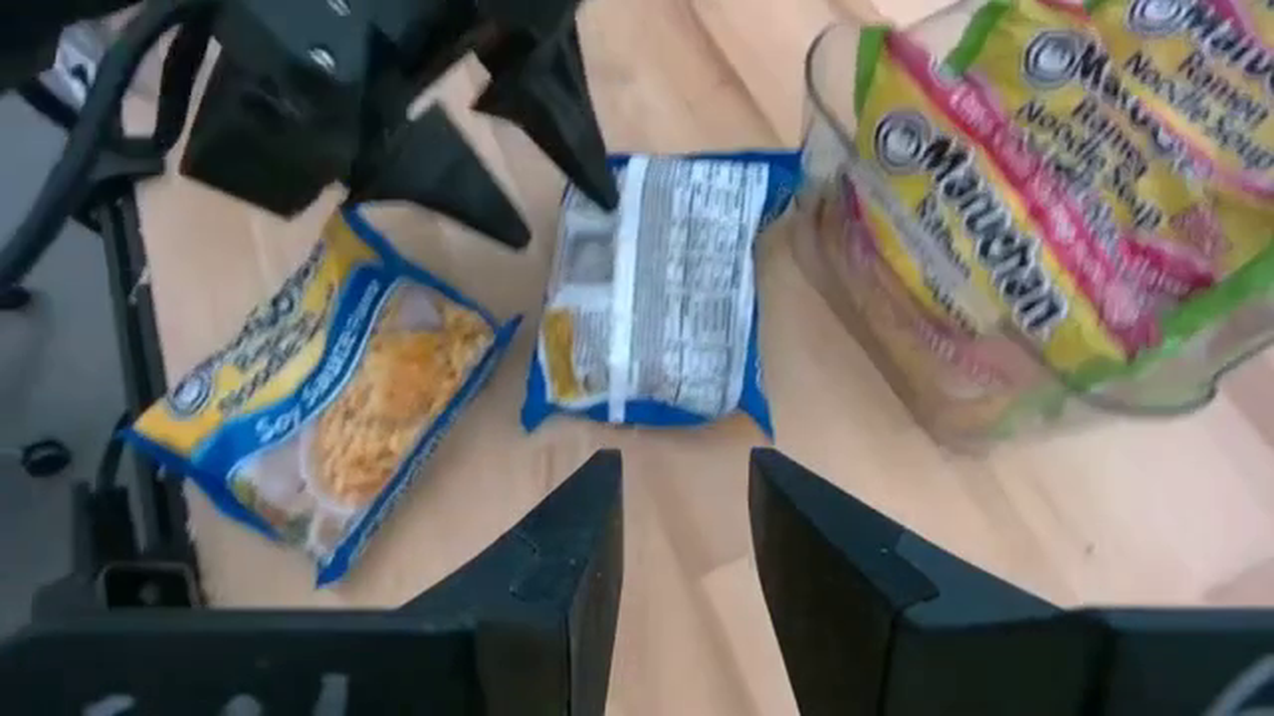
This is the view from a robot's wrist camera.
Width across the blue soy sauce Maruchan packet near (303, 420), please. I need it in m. 0.129
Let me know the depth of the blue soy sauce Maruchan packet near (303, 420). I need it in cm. 25.9
